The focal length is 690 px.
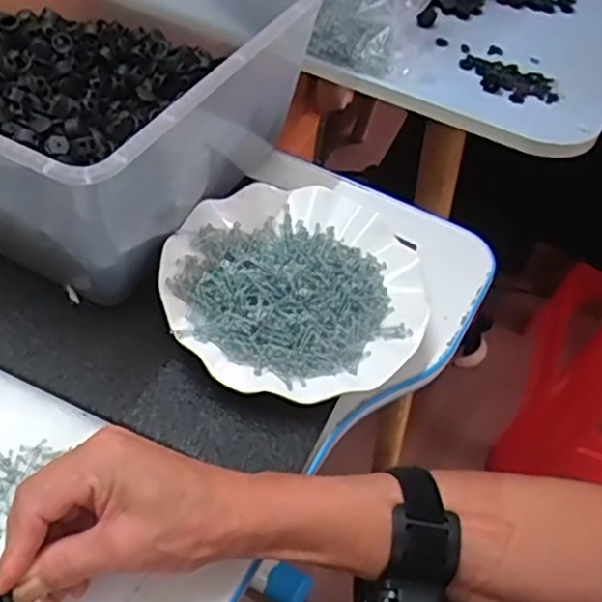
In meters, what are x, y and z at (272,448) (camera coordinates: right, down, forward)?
(-0.018, 0.094, 0.426)

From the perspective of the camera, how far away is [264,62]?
58.9cm

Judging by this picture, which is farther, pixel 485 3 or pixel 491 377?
pixel 491 377

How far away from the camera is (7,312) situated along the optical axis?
0.468 meters

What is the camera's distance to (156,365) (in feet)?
1.475

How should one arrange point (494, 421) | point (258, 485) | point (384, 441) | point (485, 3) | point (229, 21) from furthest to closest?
point (494, 421)
point (384, 441)
point (485, 3)
point (229, 21)
point (258, 485)

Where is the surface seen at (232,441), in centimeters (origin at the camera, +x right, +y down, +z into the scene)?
(-4.4, 8.9, 42.3)

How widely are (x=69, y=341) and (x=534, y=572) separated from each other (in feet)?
1.039

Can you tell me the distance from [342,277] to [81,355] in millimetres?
188

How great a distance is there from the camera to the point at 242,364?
17.18 inches

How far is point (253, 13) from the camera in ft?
2.037

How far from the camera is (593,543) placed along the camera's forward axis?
0.353m

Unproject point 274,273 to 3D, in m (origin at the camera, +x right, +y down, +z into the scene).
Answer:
(-0.019, -0.017, 0.480)

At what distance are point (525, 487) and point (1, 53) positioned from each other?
18.64 inches

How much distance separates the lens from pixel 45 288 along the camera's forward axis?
480mm

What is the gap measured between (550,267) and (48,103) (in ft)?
3.698

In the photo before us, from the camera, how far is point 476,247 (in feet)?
1.877

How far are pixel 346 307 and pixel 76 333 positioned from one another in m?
0.186

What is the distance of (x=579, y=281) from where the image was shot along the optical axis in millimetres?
1322

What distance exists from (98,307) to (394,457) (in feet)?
1.902

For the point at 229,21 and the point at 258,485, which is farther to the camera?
the point at 229,21

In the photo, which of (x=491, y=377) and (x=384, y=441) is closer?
(x=384, y=441)

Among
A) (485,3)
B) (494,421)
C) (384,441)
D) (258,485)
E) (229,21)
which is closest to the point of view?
(258,485)
